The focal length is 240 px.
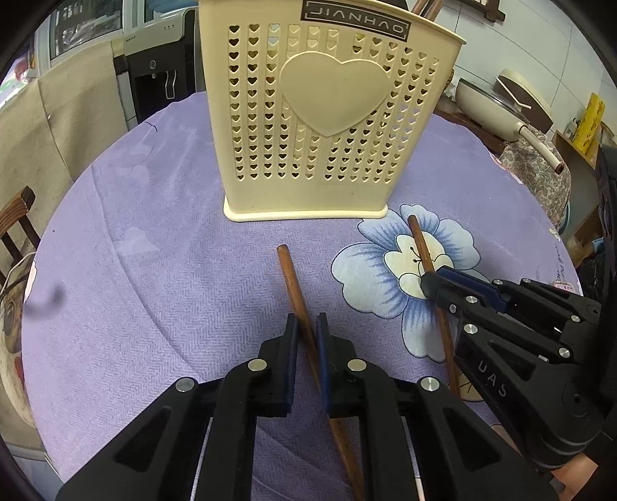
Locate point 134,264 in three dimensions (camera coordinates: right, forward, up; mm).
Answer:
(-124, 136, -4)

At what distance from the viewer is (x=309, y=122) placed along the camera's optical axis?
112 mm

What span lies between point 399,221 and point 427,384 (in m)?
0.15

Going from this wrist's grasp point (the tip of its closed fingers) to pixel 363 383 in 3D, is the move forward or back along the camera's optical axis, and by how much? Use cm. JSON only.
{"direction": "back", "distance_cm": 6.3}

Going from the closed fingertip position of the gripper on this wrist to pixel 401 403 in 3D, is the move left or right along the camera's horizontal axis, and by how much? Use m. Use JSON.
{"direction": "right", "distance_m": 0.031}

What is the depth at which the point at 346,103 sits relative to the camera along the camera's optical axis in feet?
0.34

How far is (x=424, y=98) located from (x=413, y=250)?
112 millimetres

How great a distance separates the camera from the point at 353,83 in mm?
93

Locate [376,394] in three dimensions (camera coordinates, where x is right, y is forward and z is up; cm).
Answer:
(2.1, 6.2, -4.1)

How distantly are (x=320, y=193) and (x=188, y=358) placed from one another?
0.13 meters

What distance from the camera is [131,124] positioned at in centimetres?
60.8

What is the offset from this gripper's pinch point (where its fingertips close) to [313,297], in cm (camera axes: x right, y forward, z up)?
(0.3, 1.0, 1.2)

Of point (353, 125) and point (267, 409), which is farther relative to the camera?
point (353, 125)

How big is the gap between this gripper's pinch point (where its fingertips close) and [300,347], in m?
0.02

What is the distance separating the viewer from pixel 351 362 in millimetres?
78

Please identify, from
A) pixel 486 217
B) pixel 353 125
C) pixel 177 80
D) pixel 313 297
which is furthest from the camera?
pixel 177 80

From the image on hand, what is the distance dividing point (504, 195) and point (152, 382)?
432mm

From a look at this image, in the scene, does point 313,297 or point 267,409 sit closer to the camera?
point 267,409

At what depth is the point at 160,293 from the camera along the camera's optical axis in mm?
128

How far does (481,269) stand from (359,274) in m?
0.12

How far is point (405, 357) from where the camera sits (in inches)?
4.82

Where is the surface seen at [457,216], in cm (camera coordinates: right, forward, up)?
(15.1, 20.3, 4.3)

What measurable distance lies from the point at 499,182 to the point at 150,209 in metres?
0.46

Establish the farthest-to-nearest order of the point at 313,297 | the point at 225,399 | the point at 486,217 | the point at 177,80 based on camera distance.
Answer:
the point at 177,80, the point at 486,217, the point at 313,297, the point at 225,399

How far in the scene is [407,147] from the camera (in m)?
0.13

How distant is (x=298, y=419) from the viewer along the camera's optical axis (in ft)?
0.32

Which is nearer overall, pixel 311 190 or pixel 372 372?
pixel 372 372
